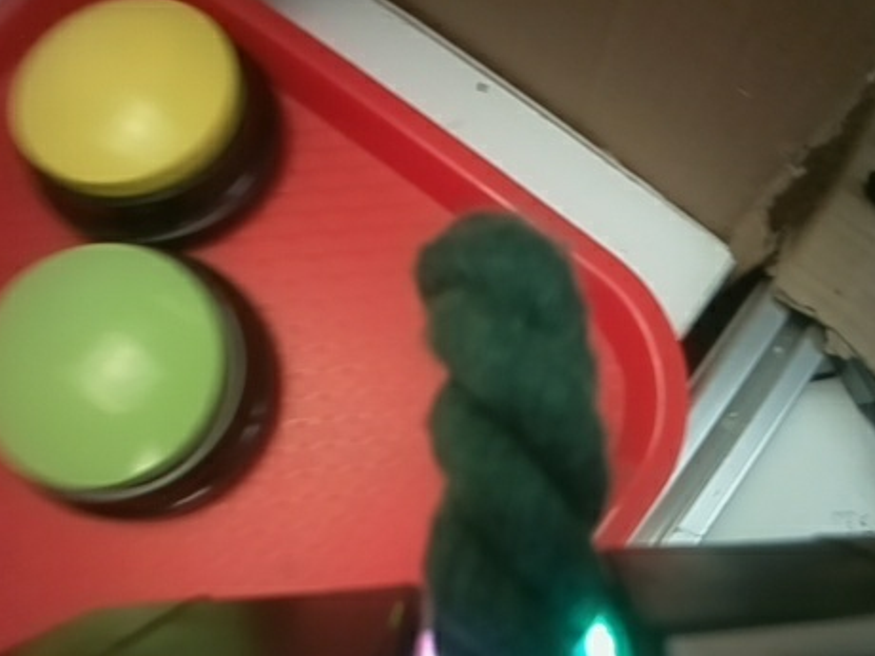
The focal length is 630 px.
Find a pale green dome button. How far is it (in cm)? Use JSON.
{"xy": [101, 371], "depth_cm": 16.6}
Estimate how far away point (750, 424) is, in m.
0.207
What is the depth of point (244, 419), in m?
0.185
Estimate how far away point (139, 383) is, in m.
0.167
